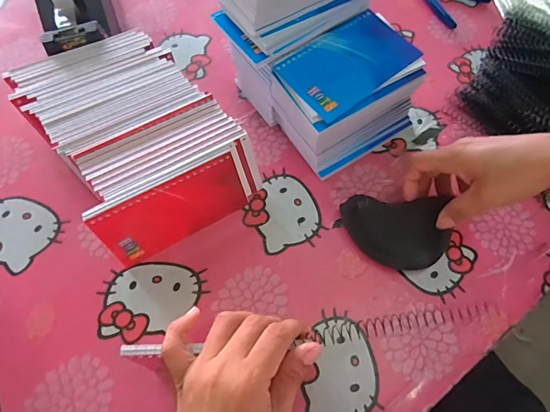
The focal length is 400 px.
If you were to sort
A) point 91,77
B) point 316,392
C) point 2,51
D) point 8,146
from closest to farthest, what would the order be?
1. point 316,392
2. point 91,77
3. point 8,146
4. point 2,51

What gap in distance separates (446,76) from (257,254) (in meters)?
0.327

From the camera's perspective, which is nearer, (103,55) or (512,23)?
(103,55)

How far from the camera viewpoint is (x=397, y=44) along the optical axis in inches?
14.95

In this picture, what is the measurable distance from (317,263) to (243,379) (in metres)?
0.162

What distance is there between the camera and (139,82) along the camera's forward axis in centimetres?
38.5

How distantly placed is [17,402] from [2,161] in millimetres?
243

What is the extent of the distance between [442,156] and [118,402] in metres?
0.336

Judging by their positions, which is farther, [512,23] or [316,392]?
[512,23]

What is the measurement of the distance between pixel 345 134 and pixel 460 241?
0.520ft

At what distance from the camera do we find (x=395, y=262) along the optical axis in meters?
0.370

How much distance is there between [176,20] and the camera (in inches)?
20.82

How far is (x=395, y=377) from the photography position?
13.65 inches

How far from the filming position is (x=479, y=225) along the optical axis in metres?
0.400

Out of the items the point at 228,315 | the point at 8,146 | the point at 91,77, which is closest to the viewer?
the point at 228,315

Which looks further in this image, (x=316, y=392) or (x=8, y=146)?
(x=8, y=146)

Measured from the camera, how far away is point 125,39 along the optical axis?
0.406 meters

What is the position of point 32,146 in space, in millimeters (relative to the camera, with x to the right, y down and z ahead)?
(-266, -68, 450)

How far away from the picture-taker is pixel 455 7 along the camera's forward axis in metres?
0.521

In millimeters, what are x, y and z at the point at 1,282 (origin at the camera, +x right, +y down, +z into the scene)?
(-251, 69, 391)

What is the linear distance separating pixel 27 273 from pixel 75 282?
0.160ft

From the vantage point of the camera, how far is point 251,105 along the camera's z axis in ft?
1.526

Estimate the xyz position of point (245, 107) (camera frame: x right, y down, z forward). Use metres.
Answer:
(-0.035, -0.118, 0.466)
